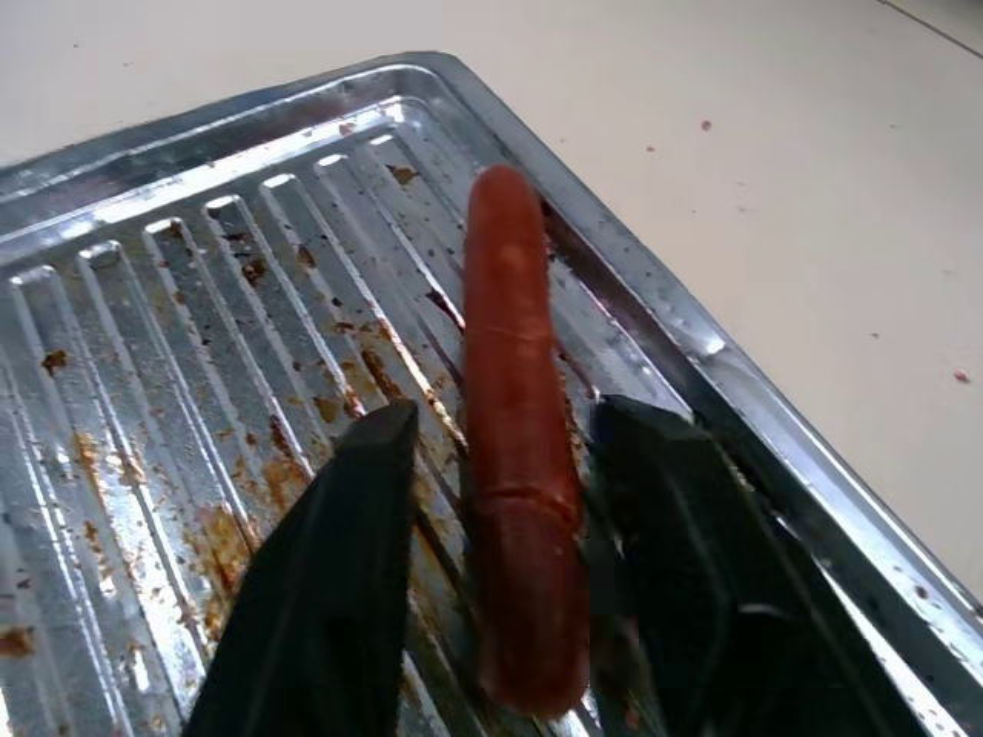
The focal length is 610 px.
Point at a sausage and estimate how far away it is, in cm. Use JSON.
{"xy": [524, 510], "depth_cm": 8.9}
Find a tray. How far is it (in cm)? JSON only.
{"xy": [231, 272], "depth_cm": 12.9}
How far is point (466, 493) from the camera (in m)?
0.106
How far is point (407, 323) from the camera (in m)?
0.124
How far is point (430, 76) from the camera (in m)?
0.151
